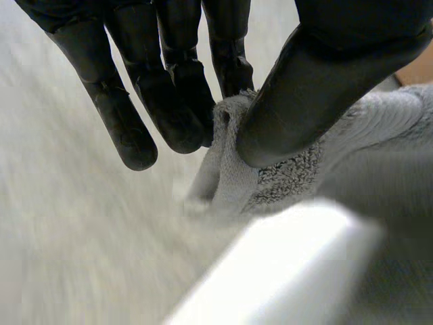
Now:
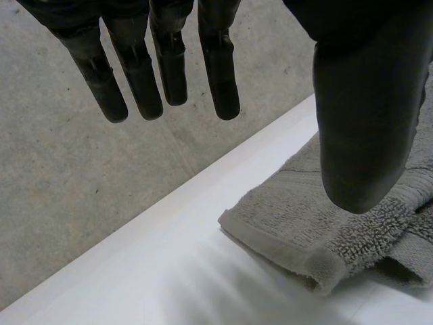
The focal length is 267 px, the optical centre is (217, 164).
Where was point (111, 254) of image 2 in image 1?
out of view
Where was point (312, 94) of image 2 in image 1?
hidden
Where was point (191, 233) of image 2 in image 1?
out of view
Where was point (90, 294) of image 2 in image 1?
out of view
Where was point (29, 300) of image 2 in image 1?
out of view
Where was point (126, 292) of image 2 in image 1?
out of view
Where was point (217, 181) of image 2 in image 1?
[228, 260]
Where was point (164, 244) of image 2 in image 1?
out of view
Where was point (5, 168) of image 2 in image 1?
out of view
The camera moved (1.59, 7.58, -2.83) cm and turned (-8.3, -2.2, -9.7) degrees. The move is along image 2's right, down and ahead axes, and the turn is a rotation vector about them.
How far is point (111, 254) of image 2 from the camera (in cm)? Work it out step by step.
Match in image 1: out of view, so can't triangulate
Estimated depth ~ 50.0 cm
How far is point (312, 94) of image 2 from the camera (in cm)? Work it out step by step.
Match in image 1: hidden, so can't triangulate
Estimated depth ~ 83.8 cm
